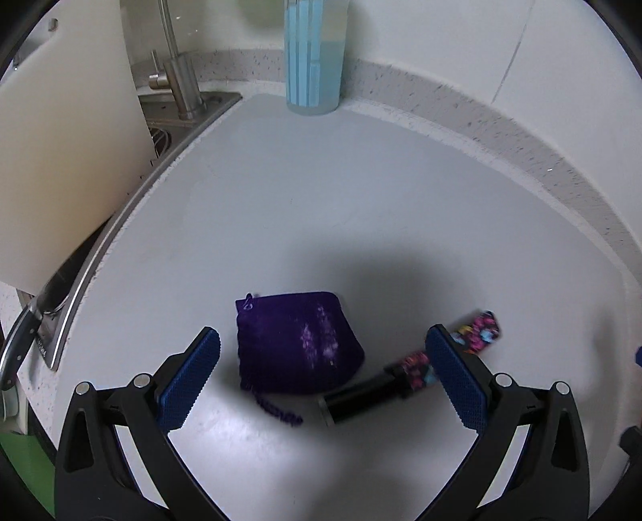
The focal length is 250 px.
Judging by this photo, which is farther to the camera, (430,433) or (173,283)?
(173,283)

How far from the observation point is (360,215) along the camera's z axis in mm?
188

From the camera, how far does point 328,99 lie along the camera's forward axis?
0.765 ft

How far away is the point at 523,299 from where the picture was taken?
16.1 centimetres

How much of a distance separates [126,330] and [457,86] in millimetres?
405

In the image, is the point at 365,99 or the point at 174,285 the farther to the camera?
the point at 365,99

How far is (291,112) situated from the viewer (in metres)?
0.25

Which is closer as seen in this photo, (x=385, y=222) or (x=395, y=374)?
(x=395, y=374)

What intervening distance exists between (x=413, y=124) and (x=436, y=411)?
0.972 ft

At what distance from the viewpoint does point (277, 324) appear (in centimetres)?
13.8

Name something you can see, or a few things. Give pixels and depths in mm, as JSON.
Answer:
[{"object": "purple wrapper", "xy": [297, 344], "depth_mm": 134}, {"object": "grey countertop", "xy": [361, 192], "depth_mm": 199}, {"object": "patterned stick packet", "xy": [417, 368], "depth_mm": 121}]

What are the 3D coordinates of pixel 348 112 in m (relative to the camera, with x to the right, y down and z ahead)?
(0.034, -0.173, 0.253)

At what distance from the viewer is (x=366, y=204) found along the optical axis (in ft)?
0.64

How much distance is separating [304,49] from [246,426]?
0.31 metres

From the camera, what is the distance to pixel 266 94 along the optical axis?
0.892ft

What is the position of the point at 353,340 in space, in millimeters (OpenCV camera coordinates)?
(20, 48, 141)

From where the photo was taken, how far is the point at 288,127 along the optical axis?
0.24 m

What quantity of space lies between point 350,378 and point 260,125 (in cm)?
25.5
